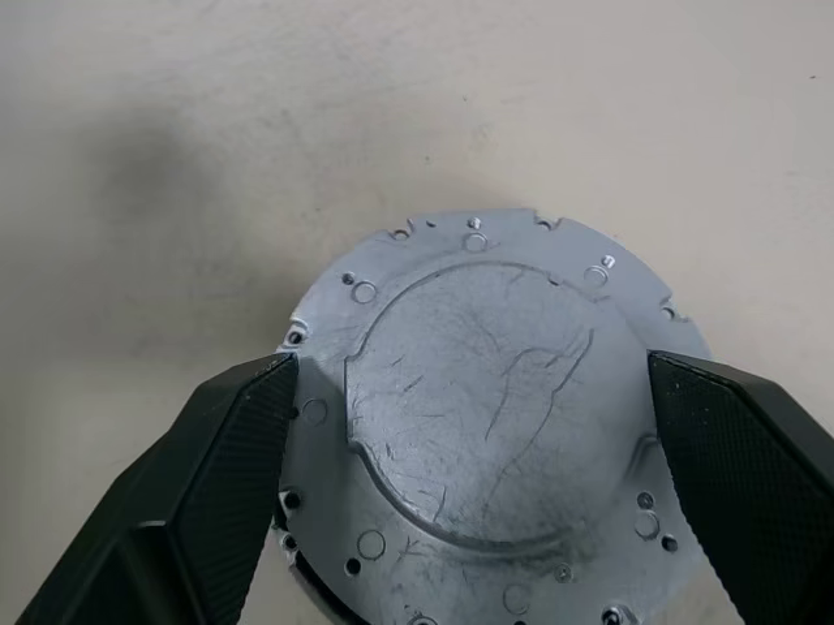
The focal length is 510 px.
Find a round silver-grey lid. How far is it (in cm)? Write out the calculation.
Position in the image: (476, 474)
Edge pixels: (300, 417), (653, 417)
Apparent size = 653 - 300 = 353 px
Physical size ≈ 6.4 cm
Distance from the camera = focal length × physical size / apparent size = 510 × 6.4 / 353 = 9.2 cm
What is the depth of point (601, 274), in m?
0.104
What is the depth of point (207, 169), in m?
0.171
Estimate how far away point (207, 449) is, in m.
0.063
